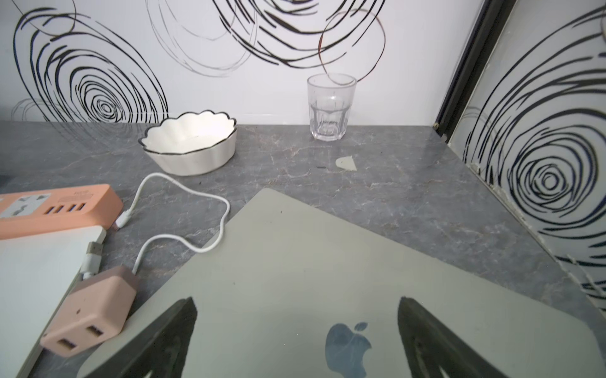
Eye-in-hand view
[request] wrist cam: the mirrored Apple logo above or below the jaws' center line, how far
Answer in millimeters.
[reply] down by 71 millimeters
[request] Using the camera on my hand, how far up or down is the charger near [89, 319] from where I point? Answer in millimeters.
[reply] down by 54 millimeters
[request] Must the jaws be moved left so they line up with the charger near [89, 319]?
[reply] yes
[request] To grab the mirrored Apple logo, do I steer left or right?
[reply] right
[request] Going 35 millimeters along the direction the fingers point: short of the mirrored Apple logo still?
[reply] no
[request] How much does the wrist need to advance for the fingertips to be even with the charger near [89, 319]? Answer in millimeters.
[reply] about 30 millimeters
